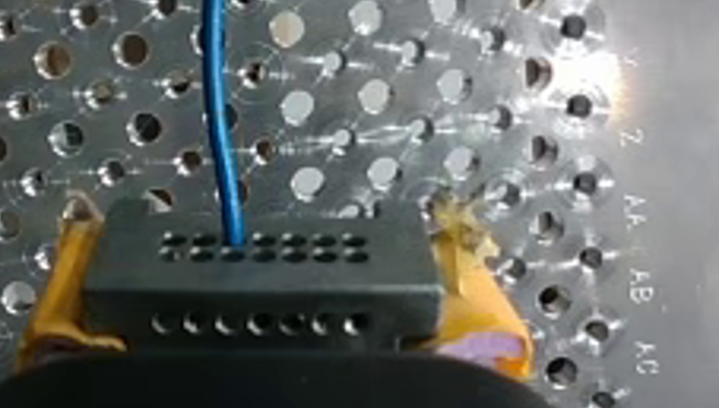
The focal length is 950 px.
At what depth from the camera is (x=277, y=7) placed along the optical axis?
250mm

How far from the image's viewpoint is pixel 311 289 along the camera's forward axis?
107 millimetres

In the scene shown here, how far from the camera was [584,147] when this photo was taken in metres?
0.27

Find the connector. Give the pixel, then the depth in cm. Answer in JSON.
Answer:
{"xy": [254, 260], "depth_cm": 11.1}

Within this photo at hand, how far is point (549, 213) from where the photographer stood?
0.27 metres

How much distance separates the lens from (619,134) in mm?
267

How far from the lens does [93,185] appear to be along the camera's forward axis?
0.25 meters

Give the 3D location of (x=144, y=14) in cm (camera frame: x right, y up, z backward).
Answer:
(-5.6, 5.0, -24.5)

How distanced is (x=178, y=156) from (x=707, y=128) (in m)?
0.14

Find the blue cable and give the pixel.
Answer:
(220, 30)

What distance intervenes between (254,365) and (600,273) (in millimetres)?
202

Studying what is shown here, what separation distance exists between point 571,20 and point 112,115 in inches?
4.90

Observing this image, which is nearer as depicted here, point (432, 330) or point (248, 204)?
point (432, 330)

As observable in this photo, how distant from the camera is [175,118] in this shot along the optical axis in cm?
25.2

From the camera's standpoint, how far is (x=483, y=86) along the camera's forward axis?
26.0 cm

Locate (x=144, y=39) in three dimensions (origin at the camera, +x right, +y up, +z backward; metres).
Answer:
(-0.057, 0.043, -0.247)

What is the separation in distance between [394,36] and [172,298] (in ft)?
0.53

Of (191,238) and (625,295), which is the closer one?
(191,238)
